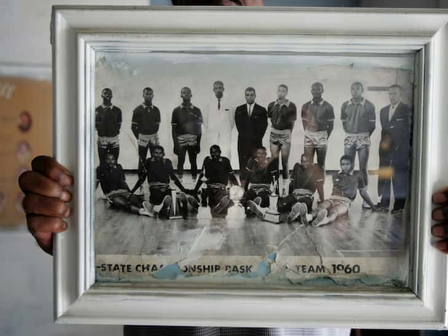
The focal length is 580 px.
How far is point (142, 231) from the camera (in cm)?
54.1
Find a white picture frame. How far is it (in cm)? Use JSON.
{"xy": [257, 37], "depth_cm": 52.8}
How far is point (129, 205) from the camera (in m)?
0.539
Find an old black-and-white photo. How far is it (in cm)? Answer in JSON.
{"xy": [253, 167], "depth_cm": 54.1}
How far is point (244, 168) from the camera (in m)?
0.541
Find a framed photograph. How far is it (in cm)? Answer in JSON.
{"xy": [254, 166], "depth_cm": 54.1}
